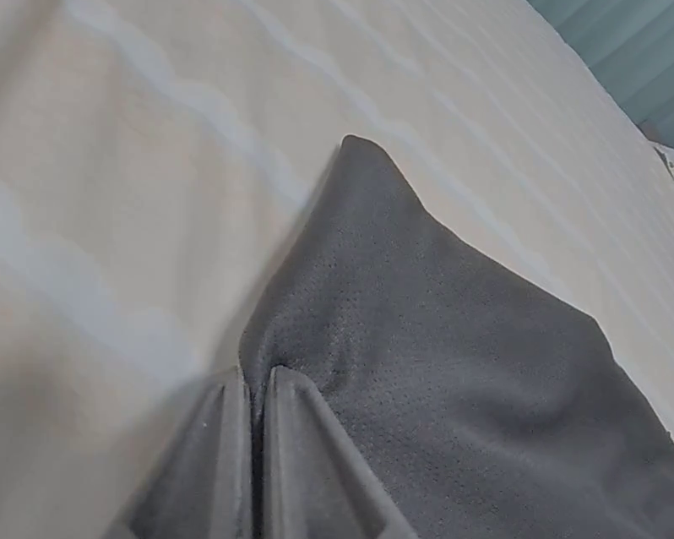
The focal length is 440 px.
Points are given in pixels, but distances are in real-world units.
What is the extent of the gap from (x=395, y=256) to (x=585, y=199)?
1.040 feet

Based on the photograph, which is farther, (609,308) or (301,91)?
(609,308)

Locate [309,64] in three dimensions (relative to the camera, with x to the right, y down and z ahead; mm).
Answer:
(-11, -92, 184)

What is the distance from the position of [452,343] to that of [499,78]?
1.032 ft

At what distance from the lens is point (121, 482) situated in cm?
8.4

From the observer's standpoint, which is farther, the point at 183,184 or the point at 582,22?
the point at 582,22

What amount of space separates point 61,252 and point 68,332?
19mm

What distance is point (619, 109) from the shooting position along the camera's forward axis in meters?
1.108

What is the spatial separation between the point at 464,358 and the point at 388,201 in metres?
0.066

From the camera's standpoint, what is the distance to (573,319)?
0.757 ft

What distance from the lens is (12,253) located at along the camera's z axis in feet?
0.261

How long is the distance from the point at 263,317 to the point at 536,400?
0.133 meters

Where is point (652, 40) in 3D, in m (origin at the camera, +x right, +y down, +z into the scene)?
(1.180, -0.727, 1.284)

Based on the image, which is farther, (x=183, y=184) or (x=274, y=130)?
(x=274, y=130)

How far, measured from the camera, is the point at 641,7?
1.209 meters

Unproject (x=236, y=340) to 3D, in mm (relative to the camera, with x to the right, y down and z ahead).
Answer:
(-26, 19, 114)

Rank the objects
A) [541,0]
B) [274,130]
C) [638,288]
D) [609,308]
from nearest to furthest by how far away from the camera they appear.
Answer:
[274,130] → [609,308] → [638,288] → [541,0]

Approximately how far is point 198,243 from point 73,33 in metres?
0.076

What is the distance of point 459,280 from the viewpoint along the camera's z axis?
18.3 cm

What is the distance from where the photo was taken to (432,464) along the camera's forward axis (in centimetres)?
13.6

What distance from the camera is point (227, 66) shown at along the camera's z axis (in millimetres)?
149

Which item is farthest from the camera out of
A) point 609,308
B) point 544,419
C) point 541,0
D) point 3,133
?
point 541,0

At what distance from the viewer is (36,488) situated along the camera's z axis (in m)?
0.072
